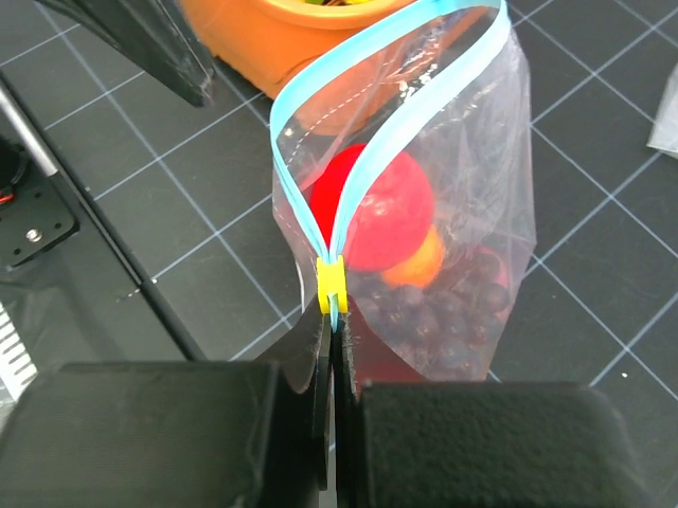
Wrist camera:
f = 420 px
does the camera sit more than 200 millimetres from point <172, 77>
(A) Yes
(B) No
(B) No

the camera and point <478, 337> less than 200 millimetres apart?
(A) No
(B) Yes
(A) No

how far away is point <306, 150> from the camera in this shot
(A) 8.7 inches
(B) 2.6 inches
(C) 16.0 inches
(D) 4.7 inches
(A) 8.7 inches

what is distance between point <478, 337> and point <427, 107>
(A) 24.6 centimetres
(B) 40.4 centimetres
(A) 24.6 centimetres

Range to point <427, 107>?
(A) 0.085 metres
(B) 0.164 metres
(B) 0.164 metres

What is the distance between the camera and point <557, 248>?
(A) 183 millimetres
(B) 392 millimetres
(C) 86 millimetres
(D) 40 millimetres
(B) 392 millimetres

